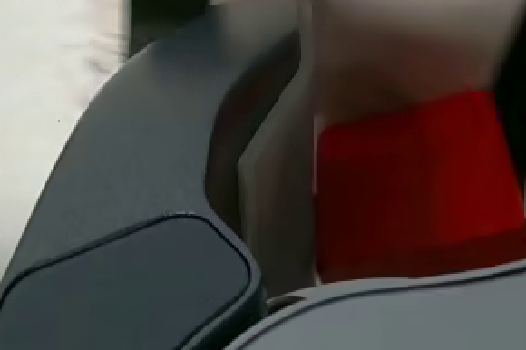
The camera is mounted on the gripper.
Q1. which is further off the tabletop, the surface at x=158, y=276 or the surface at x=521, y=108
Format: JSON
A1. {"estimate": "surface at x=158, y=276"}

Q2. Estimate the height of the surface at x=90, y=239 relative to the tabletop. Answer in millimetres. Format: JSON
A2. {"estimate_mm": 76}

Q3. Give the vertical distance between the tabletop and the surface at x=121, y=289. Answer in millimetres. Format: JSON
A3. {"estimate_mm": 82}

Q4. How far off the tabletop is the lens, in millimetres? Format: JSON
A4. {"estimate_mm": 125}

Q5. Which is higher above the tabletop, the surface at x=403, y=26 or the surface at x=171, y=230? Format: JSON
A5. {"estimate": "surface at x=171, y=230"}

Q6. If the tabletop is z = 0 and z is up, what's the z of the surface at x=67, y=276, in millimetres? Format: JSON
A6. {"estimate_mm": 81}

